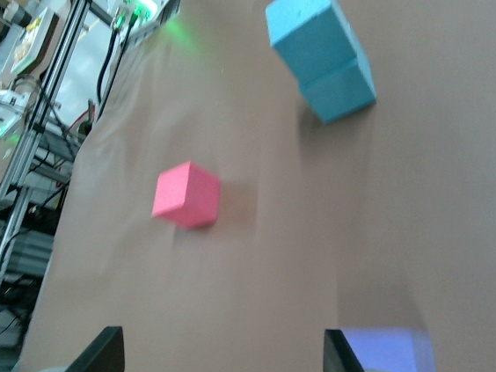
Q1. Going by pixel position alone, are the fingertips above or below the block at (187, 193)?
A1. below

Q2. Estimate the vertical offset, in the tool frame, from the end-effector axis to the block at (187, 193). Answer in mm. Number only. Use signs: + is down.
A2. -55

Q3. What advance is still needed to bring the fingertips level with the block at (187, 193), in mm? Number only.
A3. 243

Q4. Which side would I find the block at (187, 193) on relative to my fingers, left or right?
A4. left

